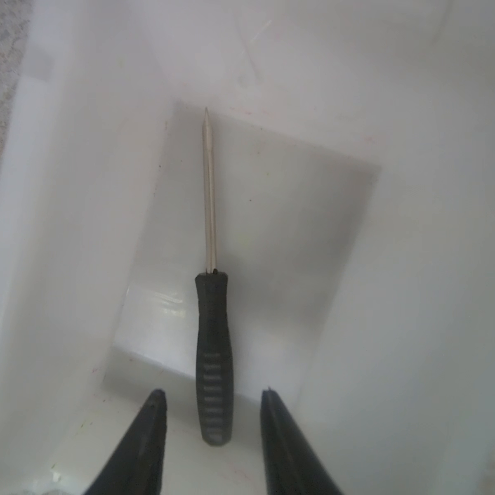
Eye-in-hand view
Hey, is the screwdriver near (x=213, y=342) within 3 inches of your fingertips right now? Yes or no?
Yes.
